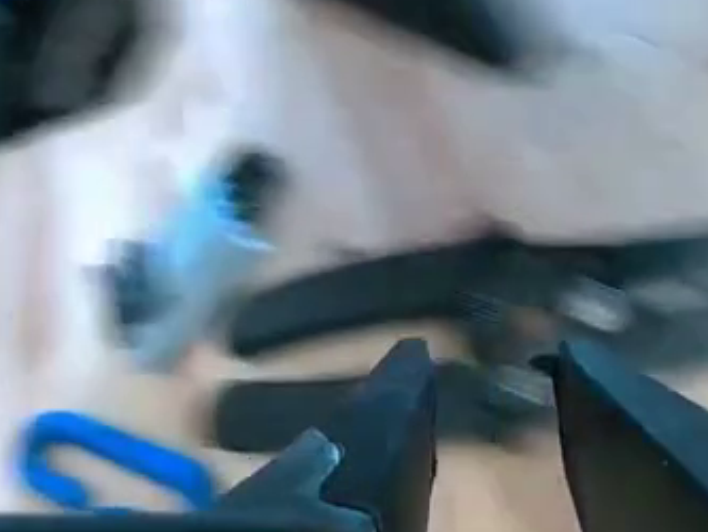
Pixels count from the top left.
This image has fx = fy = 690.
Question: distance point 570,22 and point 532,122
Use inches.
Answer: Roughly 1.1 in

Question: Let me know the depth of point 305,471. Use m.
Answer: Roughly 0.066 m

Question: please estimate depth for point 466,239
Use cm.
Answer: Roughly 16.9 cm

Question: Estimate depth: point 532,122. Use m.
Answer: Roughly 0.168 m

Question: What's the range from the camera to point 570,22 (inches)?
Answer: Roughly 6.7 in

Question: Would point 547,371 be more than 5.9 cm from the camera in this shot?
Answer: Yes

